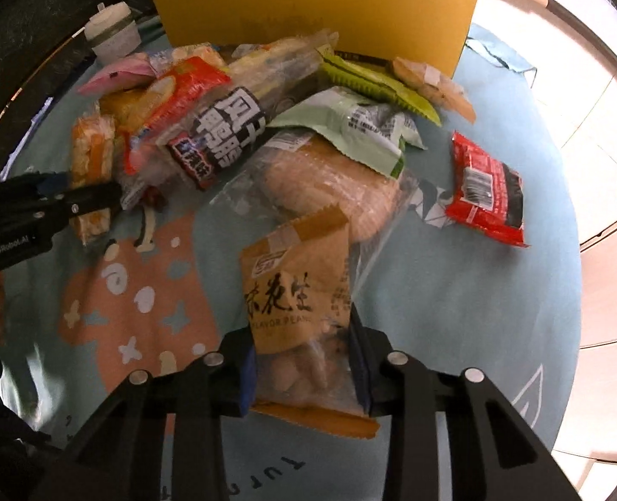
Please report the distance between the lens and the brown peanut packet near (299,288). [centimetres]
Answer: around 9.3 centimetres
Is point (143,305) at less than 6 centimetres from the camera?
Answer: nope
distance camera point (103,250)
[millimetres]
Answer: around 152 millimetres
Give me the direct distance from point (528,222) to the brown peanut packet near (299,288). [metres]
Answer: around 0.177 metres
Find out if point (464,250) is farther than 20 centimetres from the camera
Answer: nope
